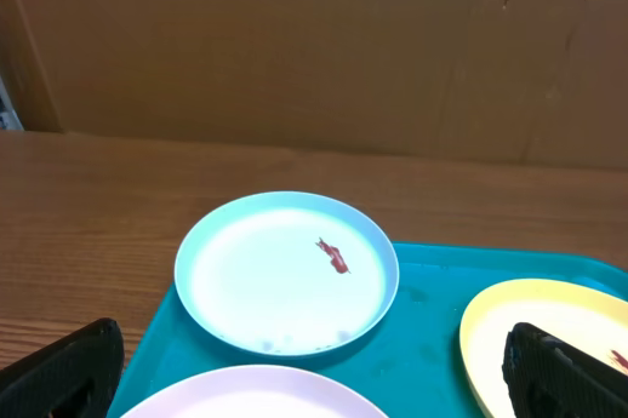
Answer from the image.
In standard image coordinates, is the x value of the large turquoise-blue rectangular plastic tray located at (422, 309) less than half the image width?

No.

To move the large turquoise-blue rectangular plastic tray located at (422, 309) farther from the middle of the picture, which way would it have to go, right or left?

Right.

